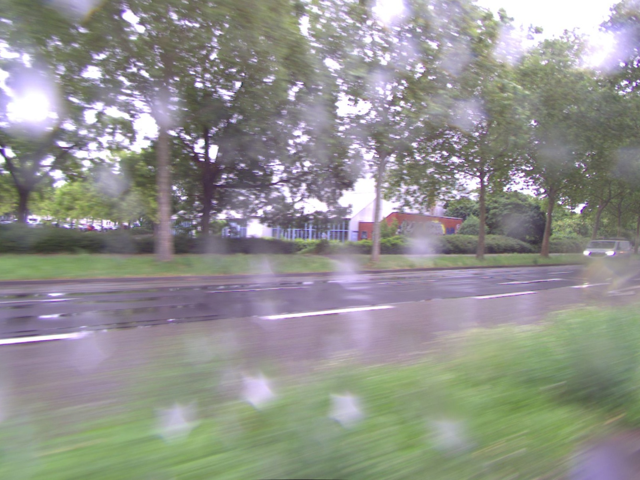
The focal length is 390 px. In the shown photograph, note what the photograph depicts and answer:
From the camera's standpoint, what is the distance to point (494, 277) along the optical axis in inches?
608

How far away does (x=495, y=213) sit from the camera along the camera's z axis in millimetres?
49896

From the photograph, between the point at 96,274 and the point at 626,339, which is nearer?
the point at 626,339

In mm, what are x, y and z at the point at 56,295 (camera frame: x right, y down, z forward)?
(-5759, 1173, 8359)

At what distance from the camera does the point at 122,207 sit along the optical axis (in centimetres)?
3695

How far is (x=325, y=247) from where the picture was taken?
97.7ft

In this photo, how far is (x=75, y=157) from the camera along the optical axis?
30575 mm

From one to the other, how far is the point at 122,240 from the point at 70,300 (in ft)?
49.2

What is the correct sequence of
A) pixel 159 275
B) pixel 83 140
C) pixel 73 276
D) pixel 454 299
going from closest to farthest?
pixel 454 299 < pixel 73 276 < pixel 159 275 < pixel 83 140

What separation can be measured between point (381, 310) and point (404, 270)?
13285 mm

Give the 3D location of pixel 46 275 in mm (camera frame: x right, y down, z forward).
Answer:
(-8256, 1020, 11538)

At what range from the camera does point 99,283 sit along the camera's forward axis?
12.3 metres

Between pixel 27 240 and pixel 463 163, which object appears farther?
pixel 463 163

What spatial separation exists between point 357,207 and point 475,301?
35.6m

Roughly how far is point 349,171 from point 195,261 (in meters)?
16.5

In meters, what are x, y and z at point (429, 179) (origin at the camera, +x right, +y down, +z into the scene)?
(7.23, -3.87, 26.40)

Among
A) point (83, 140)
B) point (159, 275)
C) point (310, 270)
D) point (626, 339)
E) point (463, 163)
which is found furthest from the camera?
point (463, 163)

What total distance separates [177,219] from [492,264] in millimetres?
23063

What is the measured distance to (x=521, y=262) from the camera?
2747 centimetres

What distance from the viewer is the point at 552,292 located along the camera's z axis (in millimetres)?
11543

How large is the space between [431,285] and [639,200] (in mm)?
52188

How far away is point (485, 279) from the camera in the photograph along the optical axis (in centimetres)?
1458
